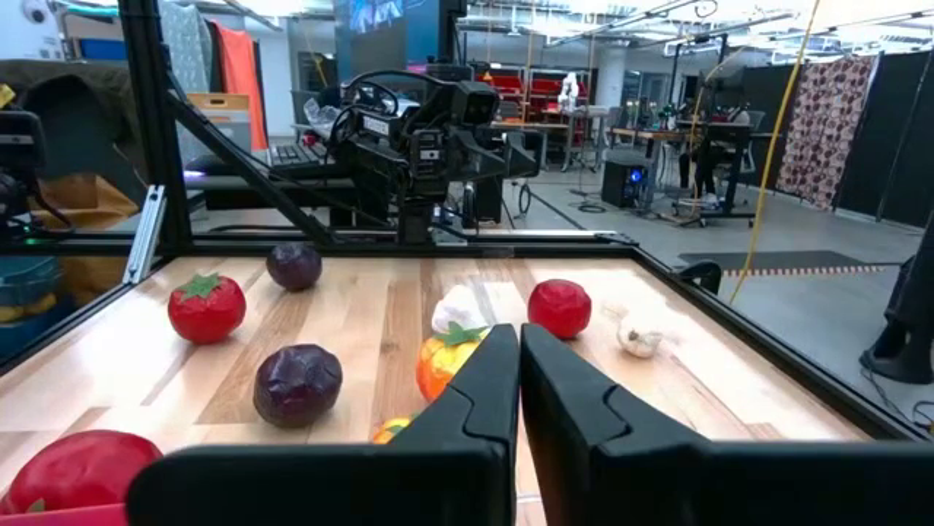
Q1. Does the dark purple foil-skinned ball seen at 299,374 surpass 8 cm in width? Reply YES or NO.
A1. NO.

